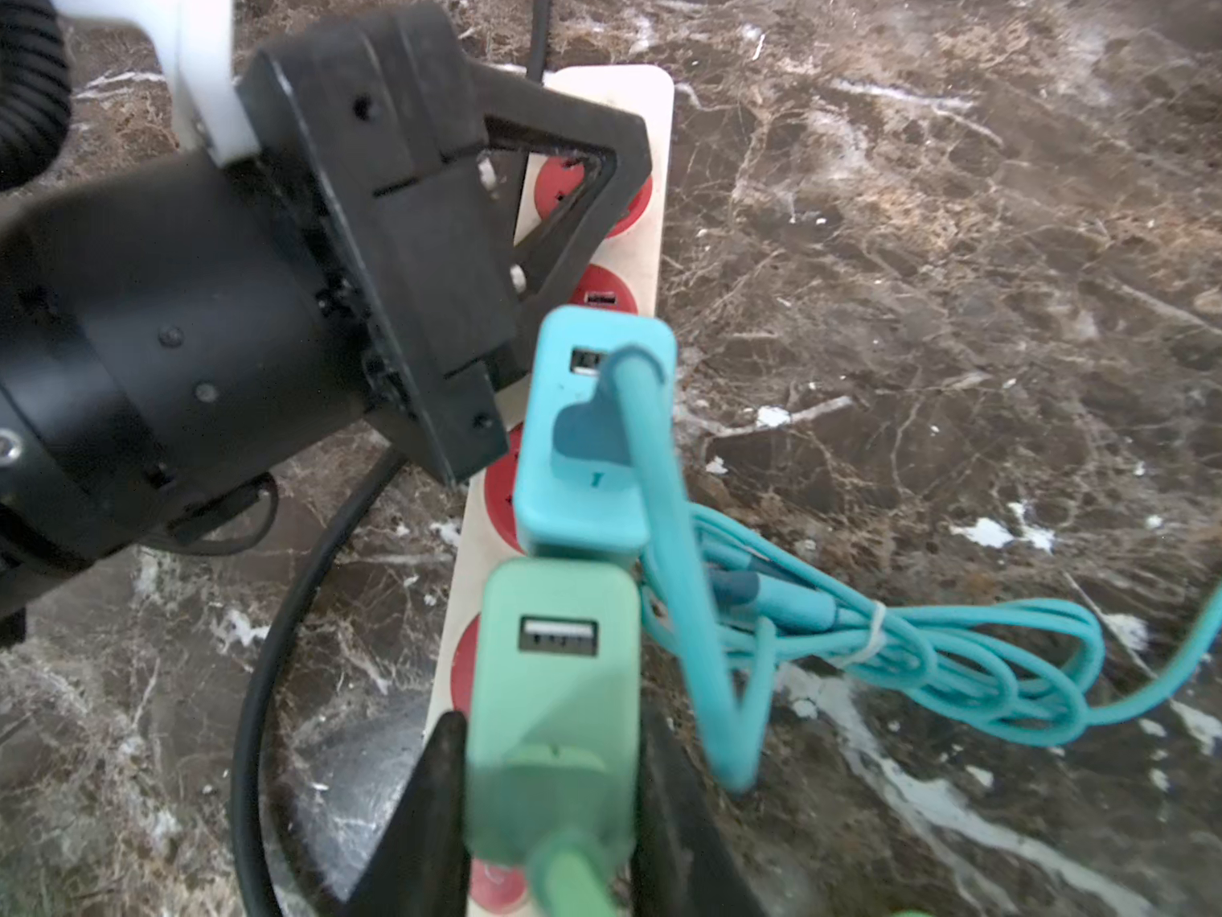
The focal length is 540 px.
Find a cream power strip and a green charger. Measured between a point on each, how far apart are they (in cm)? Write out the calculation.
Cream power strip: pixel (657, 92), depth: about 17.7 cm
Green charger: pixel (552, 638), depth: about 8.1 cm
Gap in the image plane: about 13.7 cm
Depth gap = 17.7 - 8.1 = 9.6 cm
Straight-line distance = sqrt(gap in the image plane^2 + depth gap^2) = sqrt(13.7^2 + 9.6^2) = 16.7 cm
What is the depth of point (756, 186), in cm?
19.5
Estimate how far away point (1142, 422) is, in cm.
15.2
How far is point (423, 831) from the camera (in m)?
0.07
